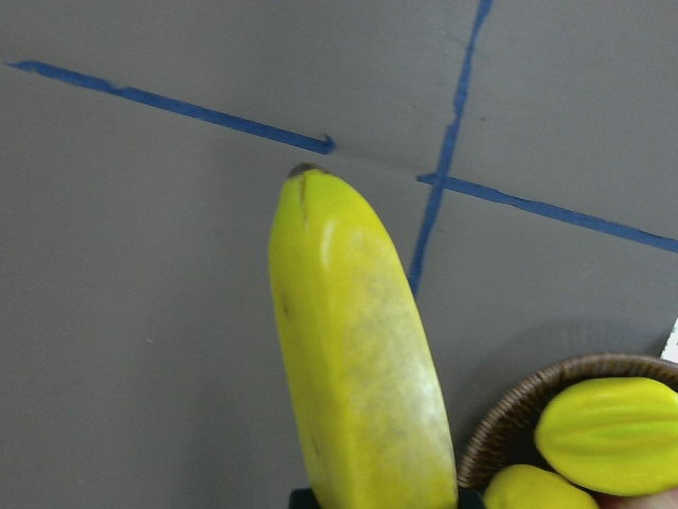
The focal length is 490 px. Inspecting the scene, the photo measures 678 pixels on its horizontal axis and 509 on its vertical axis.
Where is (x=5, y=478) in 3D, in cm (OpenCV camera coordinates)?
(-25.1, 17.0, 36.5)

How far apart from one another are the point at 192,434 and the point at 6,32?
35.1 centimetres

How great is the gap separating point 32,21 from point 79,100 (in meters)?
0.077

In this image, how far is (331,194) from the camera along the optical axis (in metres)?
0.136

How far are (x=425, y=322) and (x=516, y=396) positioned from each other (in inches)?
3.27

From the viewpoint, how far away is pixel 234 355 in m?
0.374

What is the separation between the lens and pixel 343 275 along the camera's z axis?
12.5 cm

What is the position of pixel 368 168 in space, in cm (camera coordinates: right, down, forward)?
(2.2, -6.7, 38.5)

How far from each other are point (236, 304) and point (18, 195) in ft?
0.626

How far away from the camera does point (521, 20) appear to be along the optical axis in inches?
15.61

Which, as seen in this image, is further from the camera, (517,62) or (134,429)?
(517,62)

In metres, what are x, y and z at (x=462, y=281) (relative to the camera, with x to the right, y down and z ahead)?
(0.095, 0.022, 0.380)

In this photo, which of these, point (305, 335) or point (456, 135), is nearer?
point (305, 335)

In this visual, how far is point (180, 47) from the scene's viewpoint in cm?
39.1

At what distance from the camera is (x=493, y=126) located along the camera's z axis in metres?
0.389

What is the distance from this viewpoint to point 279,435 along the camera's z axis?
370 millimetres

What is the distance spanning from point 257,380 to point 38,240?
20.1cm

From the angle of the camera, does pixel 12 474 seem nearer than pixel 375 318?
No

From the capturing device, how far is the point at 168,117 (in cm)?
38.7

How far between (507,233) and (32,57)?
0.402 m

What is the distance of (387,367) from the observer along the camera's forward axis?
0.397 ft
